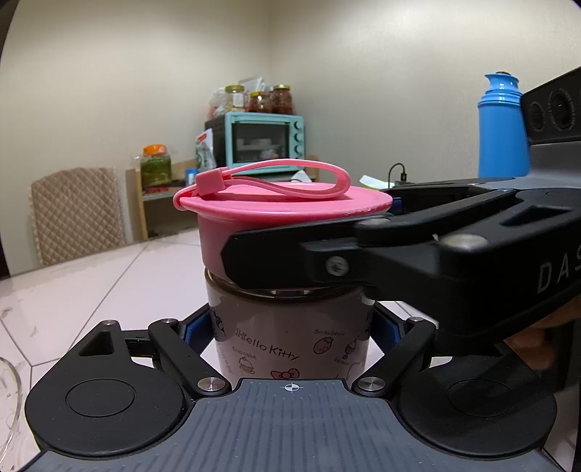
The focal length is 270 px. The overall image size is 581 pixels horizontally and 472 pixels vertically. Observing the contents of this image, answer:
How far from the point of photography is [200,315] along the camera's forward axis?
10.7 centimetres

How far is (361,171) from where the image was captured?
3.584ft

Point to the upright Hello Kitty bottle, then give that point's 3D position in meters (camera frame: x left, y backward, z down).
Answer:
[291,338], at (0.000, -0.088, 0.034)

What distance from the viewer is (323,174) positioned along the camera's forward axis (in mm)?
1264

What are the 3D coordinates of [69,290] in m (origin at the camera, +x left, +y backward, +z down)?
(0.320, -0.292, 0.074)

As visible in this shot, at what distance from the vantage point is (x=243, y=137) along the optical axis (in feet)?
3.620

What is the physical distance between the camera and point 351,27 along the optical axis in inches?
36.10

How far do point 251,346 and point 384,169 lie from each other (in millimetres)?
1048

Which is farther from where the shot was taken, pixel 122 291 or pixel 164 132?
pixel 164 132

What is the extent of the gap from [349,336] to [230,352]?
0.048 metres

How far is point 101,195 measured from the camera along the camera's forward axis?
2.868ft

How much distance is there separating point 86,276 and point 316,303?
422 millimetres

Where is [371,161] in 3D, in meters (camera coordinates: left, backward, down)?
(-0.331, -1.046, -0.322)

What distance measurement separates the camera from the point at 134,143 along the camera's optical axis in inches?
39.94

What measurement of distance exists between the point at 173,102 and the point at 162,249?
0.960 meters

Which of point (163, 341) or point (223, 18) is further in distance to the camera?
point (223, 18)

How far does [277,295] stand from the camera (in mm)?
86

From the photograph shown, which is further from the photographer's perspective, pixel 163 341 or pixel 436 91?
pixel 436 91
